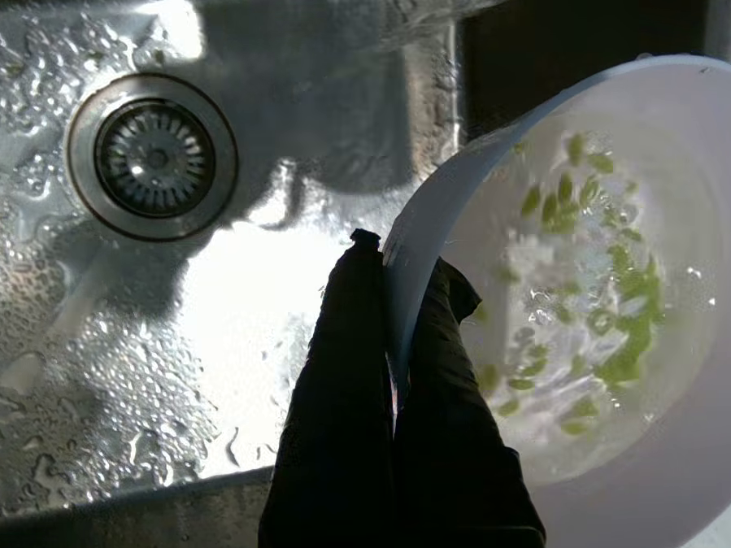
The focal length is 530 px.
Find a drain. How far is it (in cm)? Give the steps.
Location: (151, 147)
Edge pixels: (67, 157), (236, 157)
Span in the image = 236 - 67 = 169 px
Actual span: about 11.1 cm
Depth = focal length * actual span / span in the image = 530 * 11.1 / 169 = 34.8 cm
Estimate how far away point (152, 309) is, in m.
0.393
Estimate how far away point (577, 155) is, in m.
0.155
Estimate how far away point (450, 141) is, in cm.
39.6
